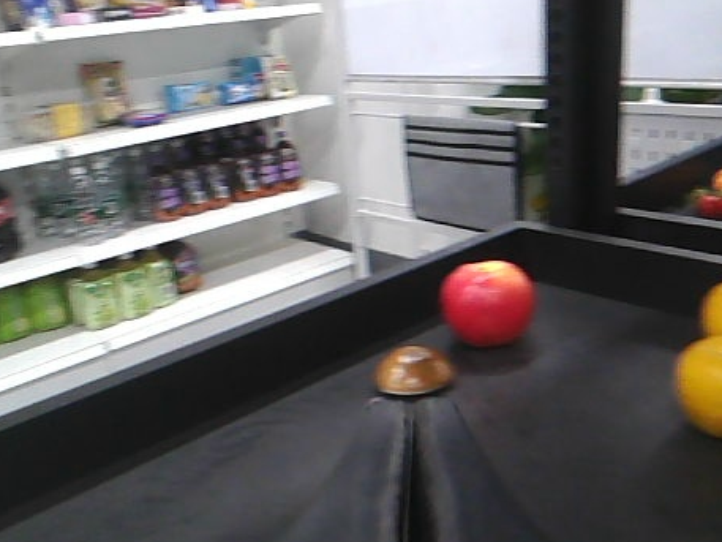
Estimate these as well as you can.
| estimated 3D distance, pixel (503, 78) to pixel (376, 193) | 69 cm |
| closer: pixel (676, 152) or pixel (376, 193) | Pixel (676, 152) |
| measured depth of pixel (484, 43) | 192 cm |
